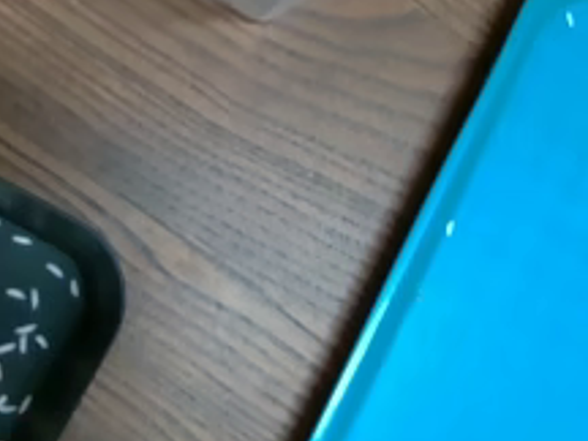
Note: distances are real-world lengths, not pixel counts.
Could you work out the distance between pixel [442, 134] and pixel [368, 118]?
1.2 inches.
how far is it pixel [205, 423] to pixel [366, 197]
3.9 inches.
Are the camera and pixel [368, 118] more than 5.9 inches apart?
Yes.
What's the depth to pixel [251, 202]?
12.4 inches.
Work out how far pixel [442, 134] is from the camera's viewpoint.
13.3 inches.
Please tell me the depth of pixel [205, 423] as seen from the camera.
12.2 inches.
